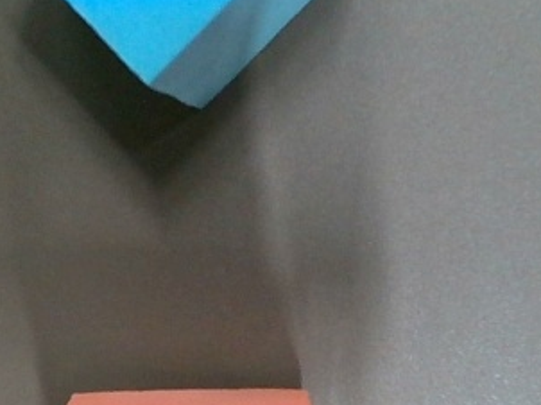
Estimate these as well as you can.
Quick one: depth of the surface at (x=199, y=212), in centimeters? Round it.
about 19 cm
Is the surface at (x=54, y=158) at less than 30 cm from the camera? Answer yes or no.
yes
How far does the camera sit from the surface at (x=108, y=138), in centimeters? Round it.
about 19 cm
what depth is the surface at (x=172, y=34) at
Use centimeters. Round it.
about 13 cm
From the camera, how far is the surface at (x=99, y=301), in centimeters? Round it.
about 19 cm
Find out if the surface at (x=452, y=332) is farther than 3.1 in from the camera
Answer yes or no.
yes
